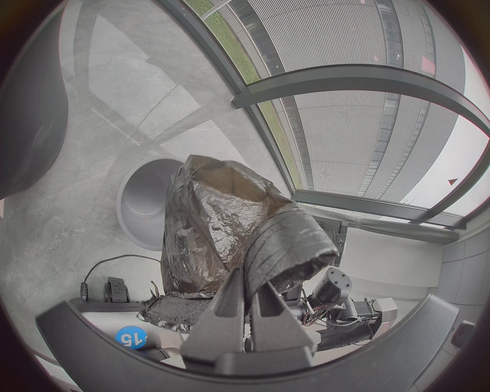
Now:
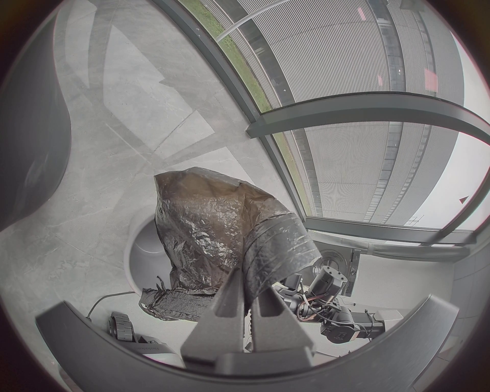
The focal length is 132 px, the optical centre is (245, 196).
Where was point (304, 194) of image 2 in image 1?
[292, 166]
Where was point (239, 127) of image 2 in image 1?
[224, 98]
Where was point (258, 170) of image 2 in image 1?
[244, 140]
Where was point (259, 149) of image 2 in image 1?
[245, 119]
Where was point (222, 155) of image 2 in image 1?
[208, 123]
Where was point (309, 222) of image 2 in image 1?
[298, 195]
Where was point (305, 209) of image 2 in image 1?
[294, 183]
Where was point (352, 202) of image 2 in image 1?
[340, 174]
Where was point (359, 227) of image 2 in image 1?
[347, 201]
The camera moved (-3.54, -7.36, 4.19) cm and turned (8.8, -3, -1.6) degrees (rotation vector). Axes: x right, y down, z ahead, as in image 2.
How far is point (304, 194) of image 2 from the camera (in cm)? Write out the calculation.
Match in image 1: (292, 166)
Lens distortion: small
Corrected for the turn = (292, 166) rotated by (-8.8, 3, 1.6) degrees = (299, 188)
Shift in y = 188 - 194 = -6 px, too small to triangulate
Depth ≈ 132.6 cm
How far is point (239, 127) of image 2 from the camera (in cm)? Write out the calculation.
Match in image 1: (224, 98)
Lens distortion: too large to triangulate
Depth ≈ 68.8 cm
